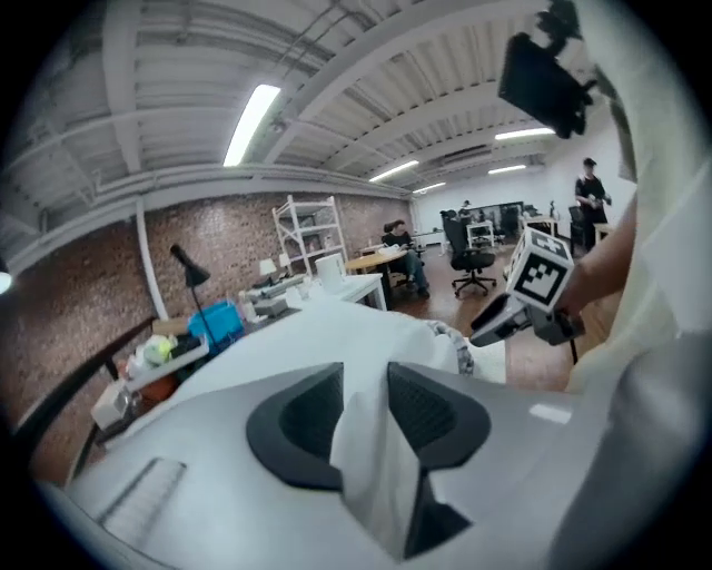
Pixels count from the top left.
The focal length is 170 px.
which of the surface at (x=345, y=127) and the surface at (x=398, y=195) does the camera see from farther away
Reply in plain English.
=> The surface at (x=398, y=195) is deeper.
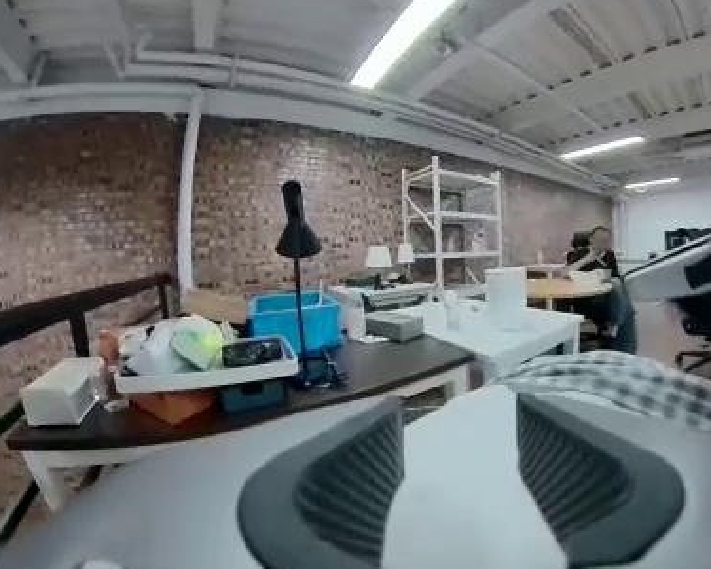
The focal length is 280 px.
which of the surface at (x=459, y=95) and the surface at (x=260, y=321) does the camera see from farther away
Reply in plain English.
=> The surface at (x=459, y=95) is deeper.
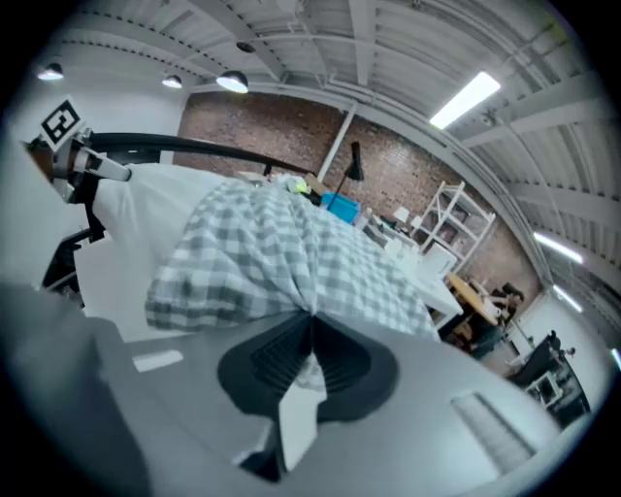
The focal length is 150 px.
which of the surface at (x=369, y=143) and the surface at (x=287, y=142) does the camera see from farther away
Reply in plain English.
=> The surface at (x=287, y=142) is deeper.
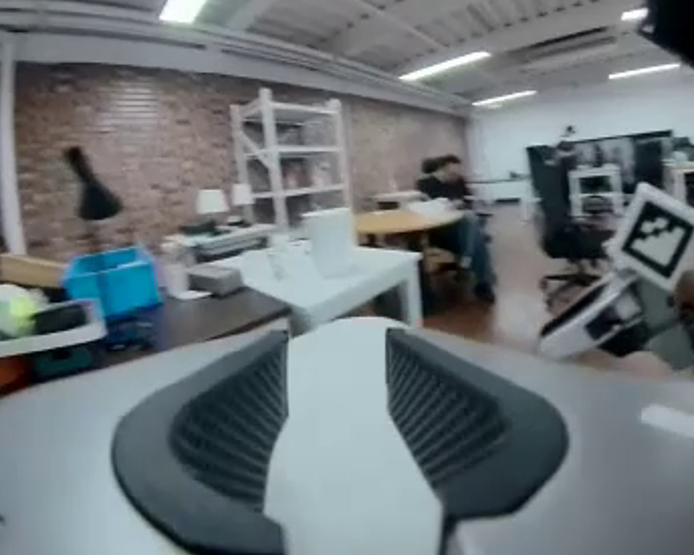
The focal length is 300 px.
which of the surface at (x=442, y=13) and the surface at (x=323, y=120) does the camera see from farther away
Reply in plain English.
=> The surface at (x=323, y=120) is deeper.
